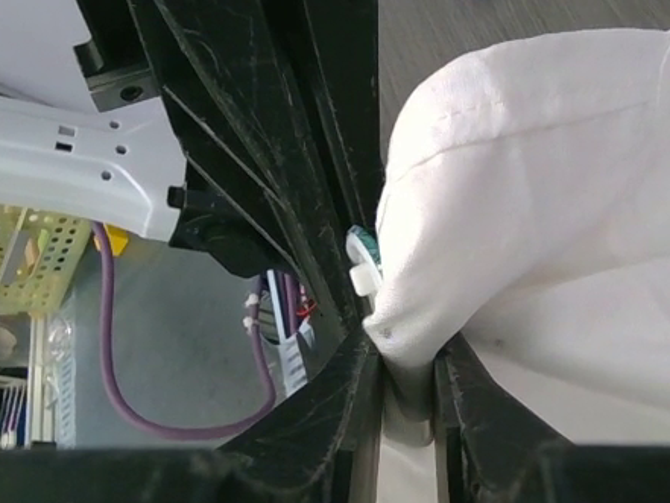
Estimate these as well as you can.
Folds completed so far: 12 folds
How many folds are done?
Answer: 12 folds have been completed.
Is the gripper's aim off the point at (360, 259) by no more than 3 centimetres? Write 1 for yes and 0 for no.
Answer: 1
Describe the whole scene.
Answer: Black gripper jaws at the bottom of the view are pinching a bunched piece of white fabric. To the left are black metal framing, a white plastic part and a looping purple cable. A yellow perforated basket sits at the far left edge.
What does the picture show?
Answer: It shows a close-up of a black gripper holding white fabric beside a black metal frame and a purple cable.
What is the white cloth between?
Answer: The white cloth is between the two black gripper fingers.
